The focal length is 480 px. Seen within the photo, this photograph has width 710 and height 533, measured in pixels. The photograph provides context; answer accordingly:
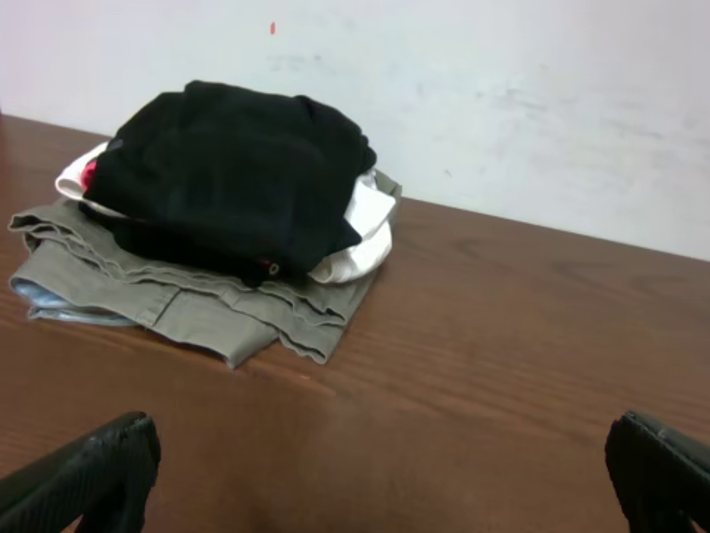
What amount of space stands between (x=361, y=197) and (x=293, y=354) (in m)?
0.135

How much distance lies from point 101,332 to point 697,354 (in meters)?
0.492

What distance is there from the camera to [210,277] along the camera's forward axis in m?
0.355

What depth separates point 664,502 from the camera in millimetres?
75

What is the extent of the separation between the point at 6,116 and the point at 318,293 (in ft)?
1.795

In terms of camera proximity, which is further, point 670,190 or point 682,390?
point 670,190

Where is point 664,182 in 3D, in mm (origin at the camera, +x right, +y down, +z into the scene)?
(368, -99, 542)

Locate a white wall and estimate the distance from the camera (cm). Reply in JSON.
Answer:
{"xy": [576, 104], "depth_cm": 51.9}

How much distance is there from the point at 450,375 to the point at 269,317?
0.449ft

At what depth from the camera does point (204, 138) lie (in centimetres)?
37.0

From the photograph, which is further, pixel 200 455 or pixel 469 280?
pixel 469 280

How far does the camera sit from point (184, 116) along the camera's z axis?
40.0cm

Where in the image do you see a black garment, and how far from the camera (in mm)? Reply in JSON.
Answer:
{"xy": [235, 163], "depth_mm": 357}

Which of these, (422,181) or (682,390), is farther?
(422,181)

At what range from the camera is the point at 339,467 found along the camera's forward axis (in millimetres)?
275

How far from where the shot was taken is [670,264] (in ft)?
1.841

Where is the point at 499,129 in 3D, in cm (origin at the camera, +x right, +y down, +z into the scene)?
(16.8, -15.9, 54.6)

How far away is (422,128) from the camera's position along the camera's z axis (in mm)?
560

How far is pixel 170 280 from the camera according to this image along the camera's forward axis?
34.8cm
